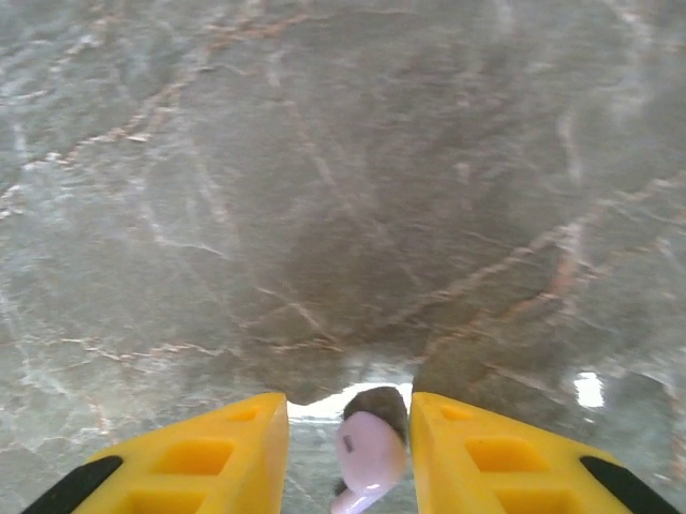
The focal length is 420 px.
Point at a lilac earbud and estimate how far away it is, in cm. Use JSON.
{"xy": [372, 450], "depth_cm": 9.0}
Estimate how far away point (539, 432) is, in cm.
7.0
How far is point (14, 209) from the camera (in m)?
0.10
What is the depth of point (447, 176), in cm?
7.6
